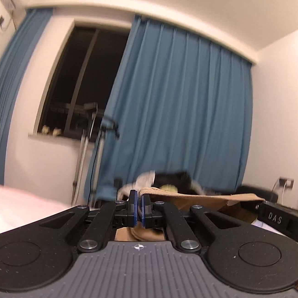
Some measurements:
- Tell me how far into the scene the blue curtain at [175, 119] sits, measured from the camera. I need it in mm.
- 1648 mm
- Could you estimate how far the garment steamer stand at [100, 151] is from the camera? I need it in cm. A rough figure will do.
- 119 cm
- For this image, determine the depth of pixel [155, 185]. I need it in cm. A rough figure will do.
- 130 cm
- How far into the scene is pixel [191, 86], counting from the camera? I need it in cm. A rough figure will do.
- 168 cm
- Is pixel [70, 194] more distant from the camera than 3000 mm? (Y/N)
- N
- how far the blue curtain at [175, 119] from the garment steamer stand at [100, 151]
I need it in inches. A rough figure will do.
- 32 in
